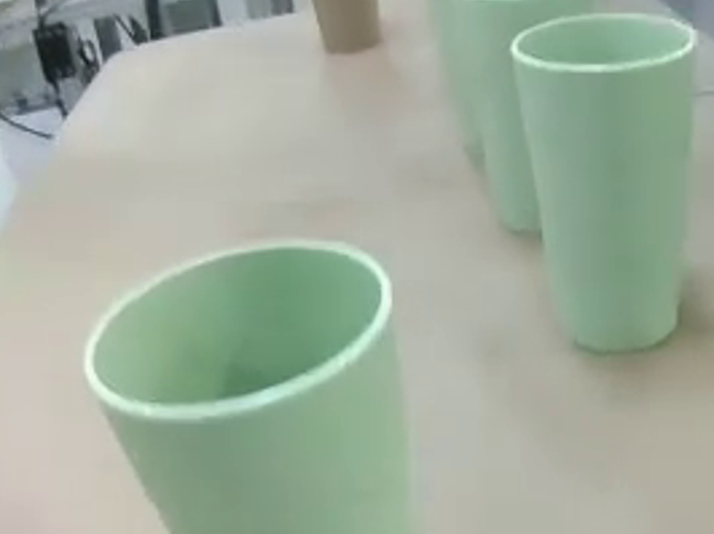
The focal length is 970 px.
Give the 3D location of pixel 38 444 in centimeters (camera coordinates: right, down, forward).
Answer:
(-18.2, 9.6, 52.0)

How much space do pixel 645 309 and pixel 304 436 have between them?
11.29 inches

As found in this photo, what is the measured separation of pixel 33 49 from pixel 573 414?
261.2 centimetres

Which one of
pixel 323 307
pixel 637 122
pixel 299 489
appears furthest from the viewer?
pixel 637 122

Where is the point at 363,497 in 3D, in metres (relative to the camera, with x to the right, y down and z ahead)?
(0.001, 0.064, 0.262)

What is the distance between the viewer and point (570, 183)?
17.63 inches

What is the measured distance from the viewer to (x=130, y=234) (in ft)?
2.418

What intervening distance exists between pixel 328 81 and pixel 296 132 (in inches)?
5.62

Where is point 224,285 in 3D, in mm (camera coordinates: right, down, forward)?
(-43, 6, 309)

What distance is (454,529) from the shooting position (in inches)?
15.92

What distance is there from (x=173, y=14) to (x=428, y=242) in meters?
2.308

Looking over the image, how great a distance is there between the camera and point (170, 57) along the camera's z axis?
1.186 metres

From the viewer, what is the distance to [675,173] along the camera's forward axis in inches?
17.42

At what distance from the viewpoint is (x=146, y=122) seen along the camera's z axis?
97.9 cm

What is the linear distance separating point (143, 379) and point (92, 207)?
546 millimetres

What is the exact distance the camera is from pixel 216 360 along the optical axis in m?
0.316

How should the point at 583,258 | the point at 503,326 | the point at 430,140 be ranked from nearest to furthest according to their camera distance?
1. the point at 583,258
2. the point at 503,326
3. the point at 430,140

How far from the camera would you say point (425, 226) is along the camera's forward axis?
25.95 inches

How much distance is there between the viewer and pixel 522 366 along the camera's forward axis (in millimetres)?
498

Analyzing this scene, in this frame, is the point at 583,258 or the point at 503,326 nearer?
the point at 583,258

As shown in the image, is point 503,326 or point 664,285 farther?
point 503,326

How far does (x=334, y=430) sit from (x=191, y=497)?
44 millimetres

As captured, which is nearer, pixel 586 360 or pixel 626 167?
pixel 626 167
